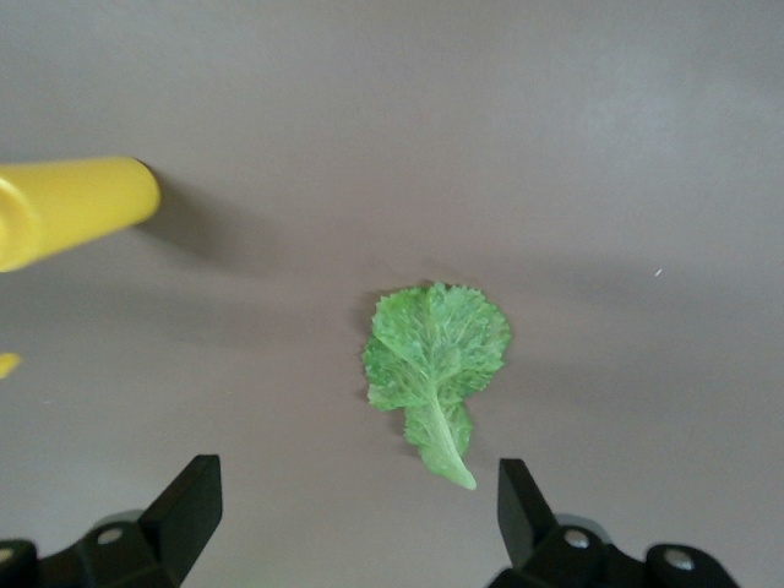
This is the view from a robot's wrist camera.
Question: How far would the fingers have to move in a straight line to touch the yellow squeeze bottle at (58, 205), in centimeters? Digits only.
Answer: 19.8

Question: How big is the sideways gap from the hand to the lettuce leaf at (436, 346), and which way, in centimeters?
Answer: right by 4.5

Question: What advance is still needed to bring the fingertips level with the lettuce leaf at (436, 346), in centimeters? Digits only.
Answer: 20.6

